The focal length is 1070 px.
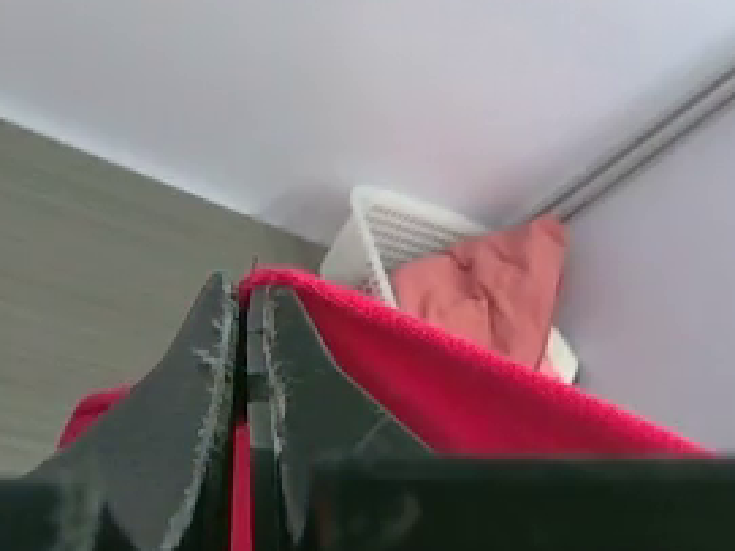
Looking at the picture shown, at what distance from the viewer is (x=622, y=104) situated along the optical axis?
3.694ft

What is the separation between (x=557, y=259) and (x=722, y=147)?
204 mm

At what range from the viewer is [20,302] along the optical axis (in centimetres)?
83.2

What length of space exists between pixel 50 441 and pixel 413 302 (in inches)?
17.27

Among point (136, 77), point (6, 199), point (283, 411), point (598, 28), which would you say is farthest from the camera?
point (598, 28)

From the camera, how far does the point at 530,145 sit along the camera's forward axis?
45.22 inches

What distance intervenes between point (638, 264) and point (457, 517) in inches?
45.85

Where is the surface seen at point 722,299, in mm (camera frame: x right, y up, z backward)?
(347, -21, -1087)

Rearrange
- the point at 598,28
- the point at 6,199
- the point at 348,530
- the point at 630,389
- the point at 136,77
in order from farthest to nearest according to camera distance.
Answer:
the point at 630,389, the point at 598,28, the point at 136,77, the point at 6,199, the point at 348,530

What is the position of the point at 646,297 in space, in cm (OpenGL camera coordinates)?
(28.9, -2.0, -114.8)

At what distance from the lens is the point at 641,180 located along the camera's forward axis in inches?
46.56

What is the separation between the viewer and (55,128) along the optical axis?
0.966m

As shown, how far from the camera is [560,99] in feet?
3.597

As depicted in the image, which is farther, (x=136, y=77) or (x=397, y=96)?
(x=397, y=96)

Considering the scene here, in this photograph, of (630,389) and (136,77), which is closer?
(136,77)

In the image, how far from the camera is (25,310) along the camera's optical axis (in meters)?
0.834

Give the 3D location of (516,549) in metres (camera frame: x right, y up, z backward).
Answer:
(0.004, -0.008, -0.034)

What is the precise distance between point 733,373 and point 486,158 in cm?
32.1

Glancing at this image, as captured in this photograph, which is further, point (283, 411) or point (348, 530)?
point (283, 411)

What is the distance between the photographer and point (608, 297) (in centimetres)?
118.4

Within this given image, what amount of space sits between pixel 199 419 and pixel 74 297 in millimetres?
819

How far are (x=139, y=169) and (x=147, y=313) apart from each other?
0.566ft

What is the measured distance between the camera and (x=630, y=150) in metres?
1.175
